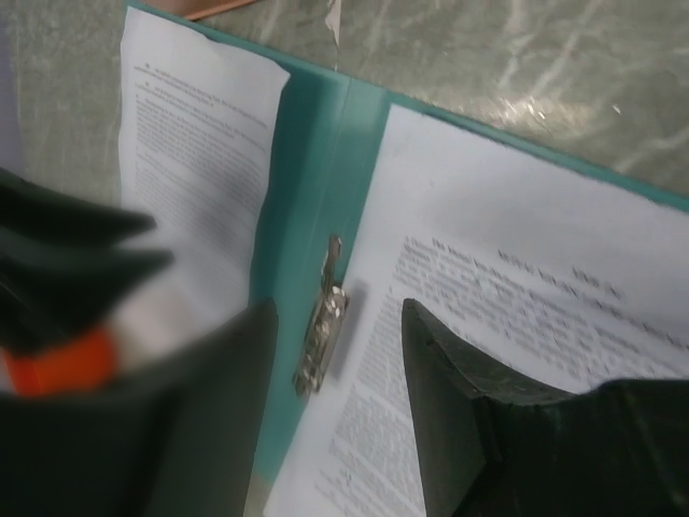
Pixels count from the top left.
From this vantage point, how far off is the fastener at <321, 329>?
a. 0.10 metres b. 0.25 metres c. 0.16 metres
b
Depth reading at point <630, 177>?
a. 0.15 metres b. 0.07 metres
a
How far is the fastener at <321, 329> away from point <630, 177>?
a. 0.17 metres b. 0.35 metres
a
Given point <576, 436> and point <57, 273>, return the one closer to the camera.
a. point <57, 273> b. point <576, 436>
b
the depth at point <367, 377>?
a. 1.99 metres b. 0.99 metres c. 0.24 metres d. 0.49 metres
c
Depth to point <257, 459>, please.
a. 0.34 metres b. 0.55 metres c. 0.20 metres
a
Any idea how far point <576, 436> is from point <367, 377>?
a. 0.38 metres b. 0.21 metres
b
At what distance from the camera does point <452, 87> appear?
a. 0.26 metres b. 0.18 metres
b
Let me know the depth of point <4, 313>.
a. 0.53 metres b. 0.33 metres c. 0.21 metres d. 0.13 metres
c
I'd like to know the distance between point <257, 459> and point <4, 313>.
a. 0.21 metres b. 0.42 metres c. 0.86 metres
a
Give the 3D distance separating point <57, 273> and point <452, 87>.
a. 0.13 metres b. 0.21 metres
b
